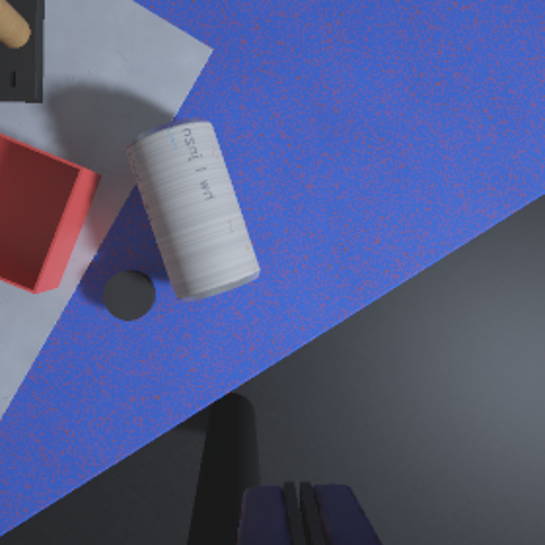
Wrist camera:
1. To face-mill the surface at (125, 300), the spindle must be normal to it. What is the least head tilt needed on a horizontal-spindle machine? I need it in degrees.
90
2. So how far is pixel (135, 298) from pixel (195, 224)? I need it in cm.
9
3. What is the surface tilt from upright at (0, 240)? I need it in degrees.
90
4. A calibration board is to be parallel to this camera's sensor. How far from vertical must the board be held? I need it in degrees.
85
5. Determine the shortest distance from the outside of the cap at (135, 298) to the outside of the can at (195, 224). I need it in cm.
2
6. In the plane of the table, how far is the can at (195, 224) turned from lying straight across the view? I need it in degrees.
72
